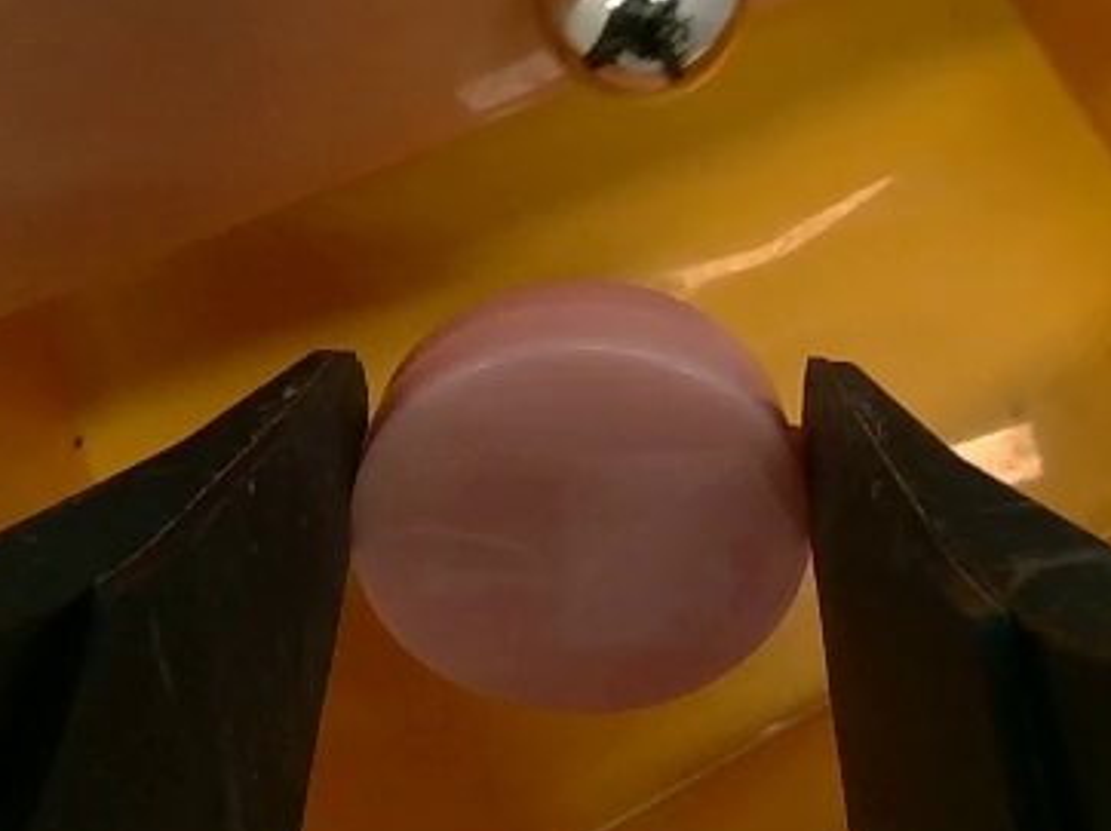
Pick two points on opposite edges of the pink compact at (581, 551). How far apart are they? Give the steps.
Physical size ≈ 5.3 cm
Edges: (581, 283), (581, 709)
Size in the image = 709 - 283 = 426 px
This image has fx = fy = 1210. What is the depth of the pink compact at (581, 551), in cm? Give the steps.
Distance = focal length · physical size / size in the image = 1210 · 5.3 / 426 = 15.1 cm
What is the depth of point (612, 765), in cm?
21.2
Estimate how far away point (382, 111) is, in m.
0.144
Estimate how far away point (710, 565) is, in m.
0.141
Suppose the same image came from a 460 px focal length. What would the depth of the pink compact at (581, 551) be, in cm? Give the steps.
Distance = focal length · physical size / size in the image = 460 · 5.3 / 426 = 5.7 cm
